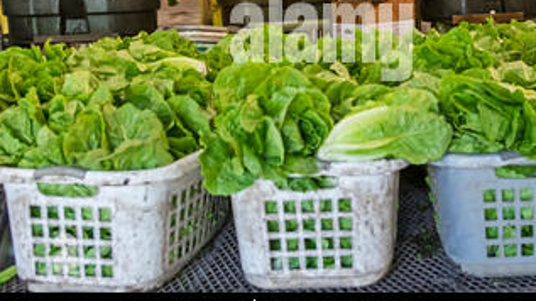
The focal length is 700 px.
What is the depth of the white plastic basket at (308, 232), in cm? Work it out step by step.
Edges: (233, 223), (398, 223)
Physical span: about 28.1 cm
Span in pixels = 398 - 233 = 165 px
Distance from the camera = focal length * physical span / span in pixels = 700 * 28.1 / 165 = 119.2 cm
